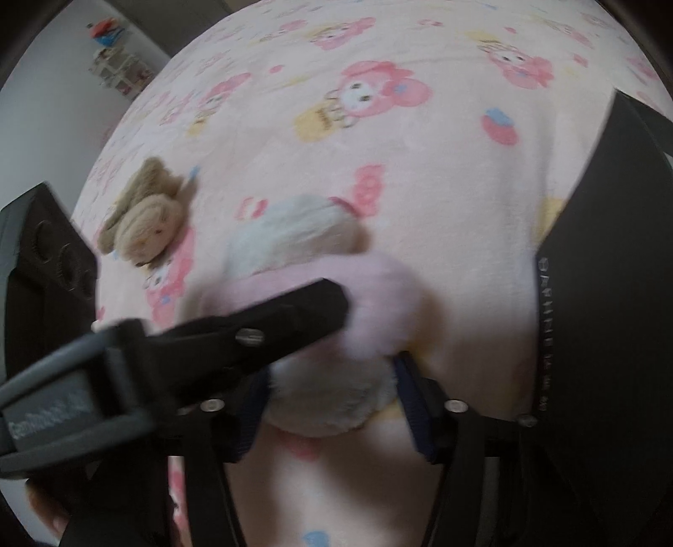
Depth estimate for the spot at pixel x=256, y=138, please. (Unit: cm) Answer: 18.1cm
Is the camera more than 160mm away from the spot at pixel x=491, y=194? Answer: no
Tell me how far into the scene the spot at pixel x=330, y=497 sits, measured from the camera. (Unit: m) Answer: 0.102m
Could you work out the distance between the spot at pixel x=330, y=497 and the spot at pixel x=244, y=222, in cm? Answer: 17.4cm
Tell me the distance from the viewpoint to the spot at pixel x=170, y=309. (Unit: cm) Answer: 17.7cm
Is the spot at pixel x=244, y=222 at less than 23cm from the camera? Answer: yes
